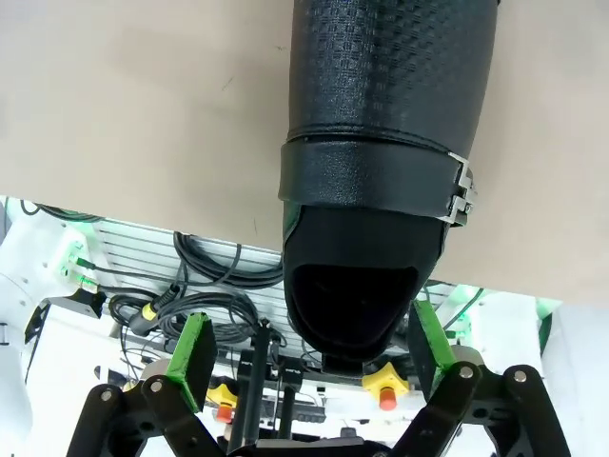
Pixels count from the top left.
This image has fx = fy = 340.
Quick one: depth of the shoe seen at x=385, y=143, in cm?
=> 10.1 cm from the camera.
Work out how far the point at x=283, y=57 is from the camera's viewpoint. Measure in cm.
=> Approximately 15.8 cm.
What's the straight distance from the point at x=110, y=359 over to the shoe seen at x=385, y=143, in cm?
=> roughly 97.7 cm
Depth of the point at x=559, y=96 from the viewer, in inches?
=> 5.7 in or so.
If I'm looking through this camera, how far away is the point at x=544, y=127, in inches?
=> It's roughly 6.3 in from the lens.
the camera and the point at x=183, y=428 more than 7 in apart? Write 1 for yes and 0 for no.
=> 0
